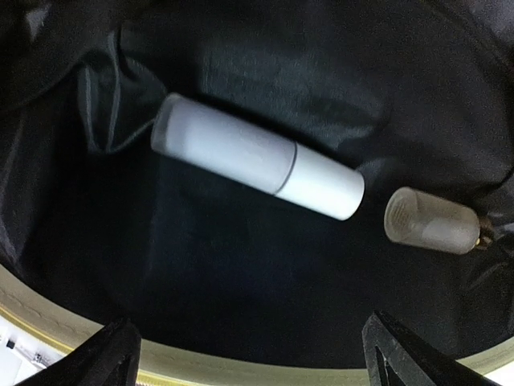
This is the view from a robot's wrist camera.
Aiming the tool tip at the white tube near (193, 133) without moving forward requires 2.8 cm to the left and 5.7 cm up.
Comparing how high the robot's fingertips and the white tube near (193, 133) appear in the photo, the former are lower.
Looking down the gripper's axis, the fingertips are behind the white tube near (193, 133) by 6.7 cm.
